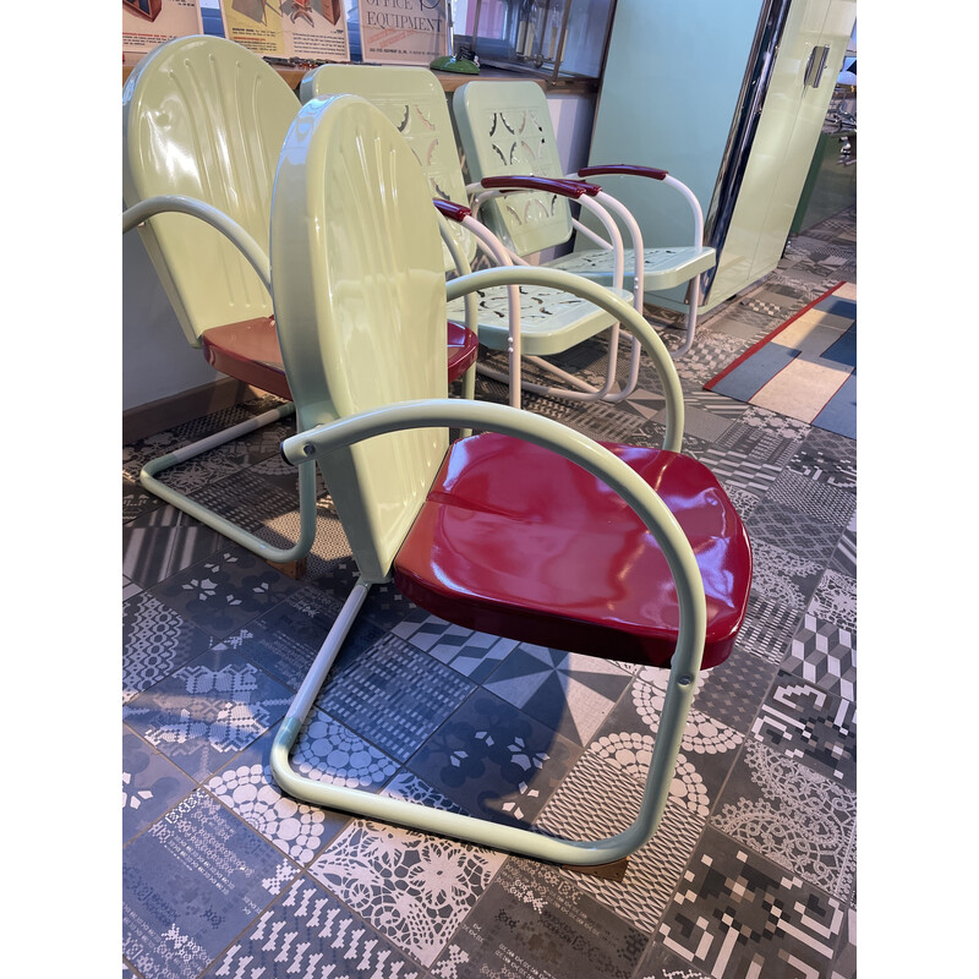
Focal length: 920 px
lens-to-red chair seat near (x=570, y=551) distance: 41 in.
